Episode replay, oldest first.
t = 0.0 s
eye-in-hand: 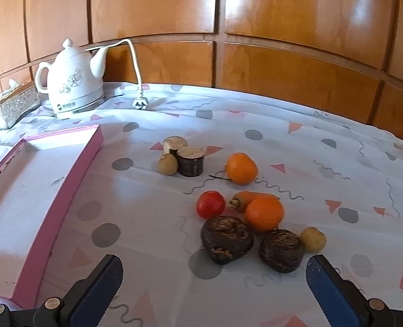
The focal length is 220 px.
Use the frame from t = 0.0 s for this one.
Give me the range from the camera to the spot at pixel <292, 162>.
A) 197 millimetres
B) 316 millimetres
B
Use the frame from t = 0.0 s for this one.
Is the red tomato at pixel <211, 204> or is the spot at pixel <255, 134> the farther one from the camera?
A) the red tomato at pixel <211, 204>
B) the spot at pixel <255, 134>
B
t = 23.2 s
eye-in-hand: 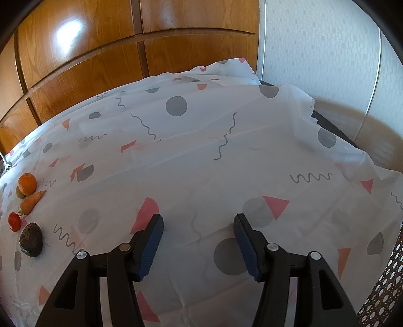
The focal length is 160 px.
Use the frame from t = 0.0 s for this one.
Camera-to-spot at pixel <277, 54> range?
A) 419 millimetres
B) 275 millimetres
A
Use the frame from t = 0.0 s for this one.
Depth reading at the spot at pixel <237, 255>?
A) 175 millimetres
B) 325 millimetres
A
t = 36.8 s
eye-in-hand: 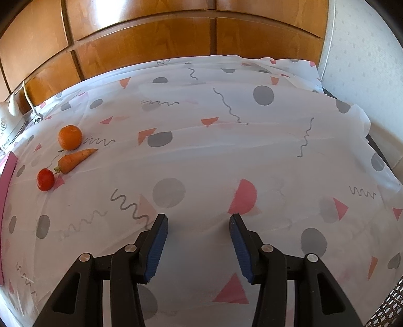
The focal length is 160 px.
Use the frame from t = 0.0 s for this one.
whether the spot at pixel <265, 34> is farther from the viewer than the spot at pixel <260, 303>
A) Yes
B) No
A
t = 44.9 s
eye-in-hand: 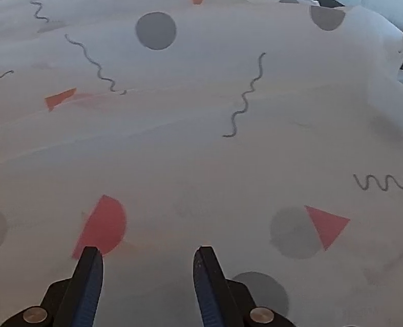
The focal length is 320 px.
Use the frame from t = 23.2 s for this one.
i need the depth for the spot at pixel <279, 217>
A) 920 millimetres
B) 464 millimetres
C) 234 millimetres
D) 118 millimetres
D
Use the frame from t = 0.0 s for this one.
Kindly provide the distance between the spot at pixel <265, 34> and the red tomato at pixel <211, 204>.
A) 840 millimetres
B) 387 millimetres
B
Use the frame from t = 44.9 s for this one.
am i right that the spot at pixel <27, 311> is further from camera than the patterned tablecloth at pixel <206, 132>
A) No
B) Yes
A
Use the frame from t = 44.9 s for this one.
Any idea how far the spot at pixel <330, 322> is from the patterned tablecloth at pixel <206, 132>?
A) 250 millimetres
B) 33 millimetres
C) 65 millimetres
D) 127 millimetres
D
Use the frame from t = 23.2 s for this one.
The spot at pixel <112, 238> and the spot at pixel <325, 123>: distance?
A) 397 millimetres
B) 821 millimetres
A
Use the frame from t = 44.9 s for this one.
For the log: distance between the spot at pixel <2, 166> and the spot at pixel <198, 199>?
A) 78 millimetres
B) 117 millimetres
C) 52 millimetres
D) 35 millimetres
B
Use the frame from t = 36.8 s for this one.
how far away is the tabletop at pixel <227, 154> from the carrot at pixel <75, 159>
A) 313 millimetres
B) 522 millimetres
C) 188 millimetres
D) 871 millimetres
C
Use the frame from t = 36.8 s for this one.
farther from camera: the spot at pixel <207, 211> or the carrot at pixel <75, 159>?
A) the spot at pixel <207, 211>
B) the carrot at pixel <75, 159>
B
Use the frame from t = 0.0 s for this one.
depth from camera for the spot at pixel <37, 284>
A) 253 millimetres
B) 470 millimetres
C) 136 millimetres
C
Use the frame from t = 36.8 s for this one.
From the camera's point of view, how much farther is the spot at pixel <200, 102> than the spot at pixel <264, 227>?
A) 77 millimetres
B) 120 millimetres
B
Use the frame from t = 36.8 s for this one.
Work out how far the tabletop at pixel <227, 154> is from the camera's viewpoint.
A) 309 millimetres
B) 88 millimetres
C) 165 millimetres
C
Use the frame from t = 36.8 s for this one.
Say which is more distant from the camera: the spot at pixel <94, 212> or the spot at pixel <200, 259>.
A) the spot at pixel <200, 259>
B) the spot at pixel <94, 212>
B
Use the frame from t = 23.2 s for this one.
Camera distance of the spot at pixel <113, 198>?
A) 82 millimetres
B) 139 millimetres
B
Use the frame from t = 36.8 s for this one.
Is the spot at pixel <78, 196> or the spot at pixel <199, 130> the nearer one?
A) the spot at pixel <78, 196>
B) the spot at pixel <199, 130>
A
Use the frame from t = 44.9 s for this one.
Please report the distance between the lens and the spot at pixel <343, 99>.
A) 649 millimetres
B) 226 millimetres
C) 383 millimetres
B
